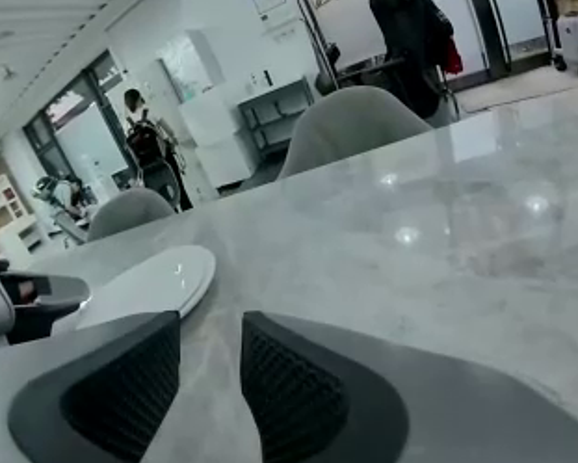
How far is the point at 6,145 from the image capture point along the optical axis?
10.815 feet

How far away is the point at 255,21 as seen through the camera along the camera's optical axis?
7.656 feet

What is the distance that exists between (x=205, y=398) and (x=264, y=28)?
10.021ft

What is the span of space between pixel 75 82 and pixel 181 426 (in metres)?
4.946

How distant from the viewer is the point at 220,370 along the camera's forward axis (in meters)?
0.199

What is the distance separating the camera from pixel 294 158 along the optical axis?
72.4cm

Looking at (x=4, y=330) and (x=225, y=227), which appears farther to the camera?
(x=225, y=227)

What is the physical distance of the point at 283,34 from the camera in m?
2.384

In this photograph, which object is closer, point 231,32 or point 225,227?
point 225,227

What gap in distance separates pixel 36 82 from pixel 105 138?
5.029 feet

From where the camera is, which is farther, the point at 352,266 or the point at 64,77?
the point at 64,77

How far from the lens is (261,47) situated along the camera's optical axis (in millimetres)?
2480

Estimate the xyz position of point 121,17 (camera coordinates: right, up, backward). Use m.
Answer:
(-1.940, 2.600, -2.365)

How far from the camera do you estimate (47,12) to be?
63.18 inches

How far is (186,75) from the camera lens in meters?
2.455

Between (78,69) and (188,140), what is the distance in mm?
2284

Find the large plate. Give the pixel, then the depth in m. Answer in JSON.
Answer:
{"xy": [145, 289], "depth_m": 0.304}

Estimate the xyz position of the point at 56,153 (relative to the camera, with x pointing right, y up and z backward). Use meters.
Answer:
(-3.954, 1.229, -3.612)
